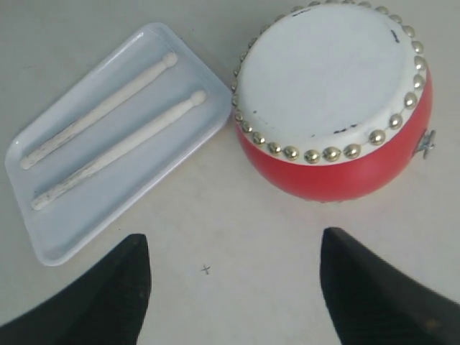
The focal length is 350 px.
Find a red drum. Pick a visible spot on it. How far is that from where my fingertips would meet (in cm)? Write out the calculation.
Where the fingertips would meet: at (233, 257), depth ≈ 12.0 cm
Red drum: at (336, 100), depth ≈ 21.0 cm
Ahead = object depth − fingertip depth = 21.0 − 12.0 = 9.0 cm
Right of the fingertips ≈ 6.2 cm
Down from the fingertips ≈ -6.7 cm
Straight-line distance = √(ahead² + right² + down²) = √(9.0² + 6.2² + (-6.7)²) = 12.8 cm
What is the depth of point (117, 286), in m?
0.091
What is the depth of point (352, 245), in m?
0.102
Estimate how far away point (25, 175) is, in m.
0.429
